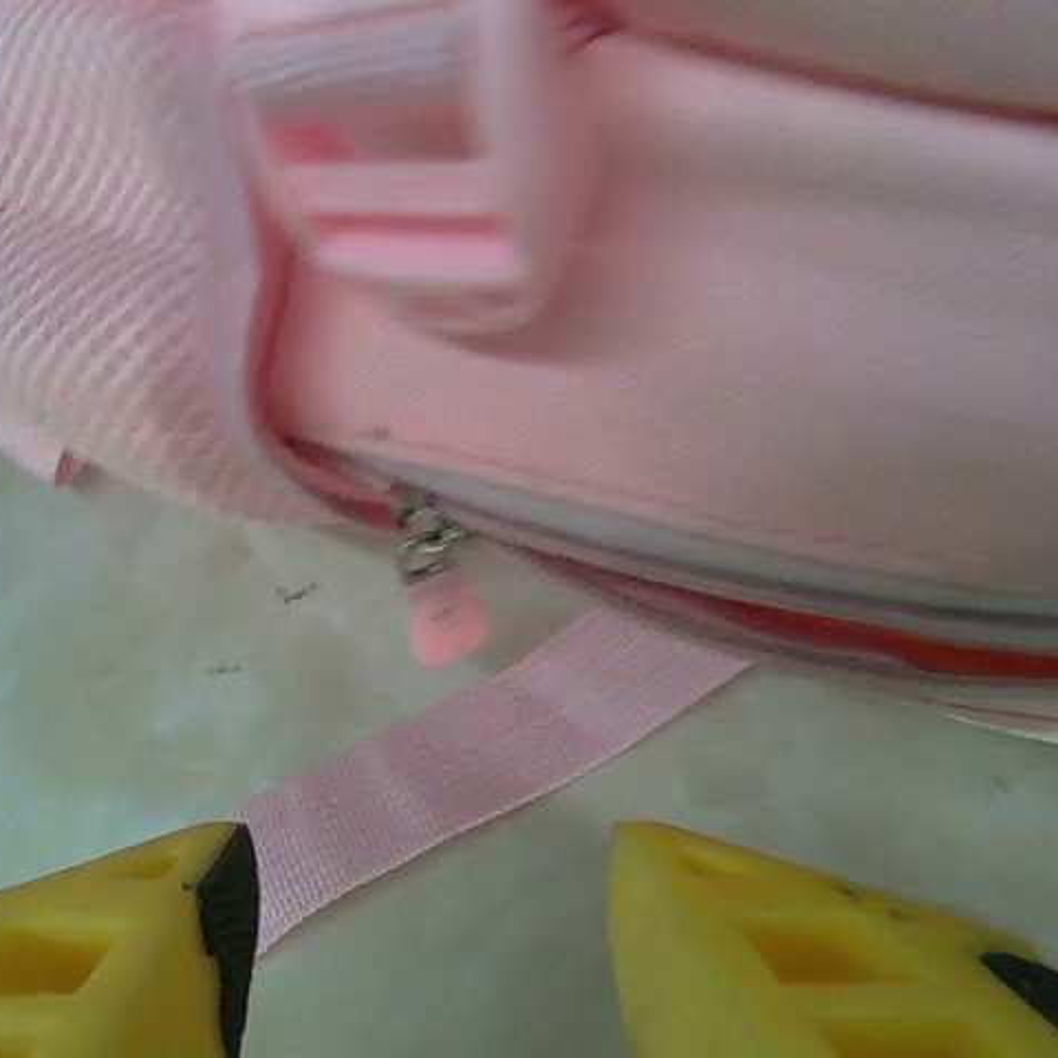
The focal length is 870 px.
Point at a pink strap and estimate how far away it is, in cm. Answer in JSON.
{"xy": [525, 732], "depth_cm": 15.6}
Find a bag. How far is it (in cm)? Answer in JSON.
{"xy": [721, 309], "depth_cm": 8.7}
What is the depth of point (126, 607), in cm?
19.4
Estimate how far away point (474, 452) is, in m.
0.110
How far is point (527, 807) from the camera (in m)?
0.148
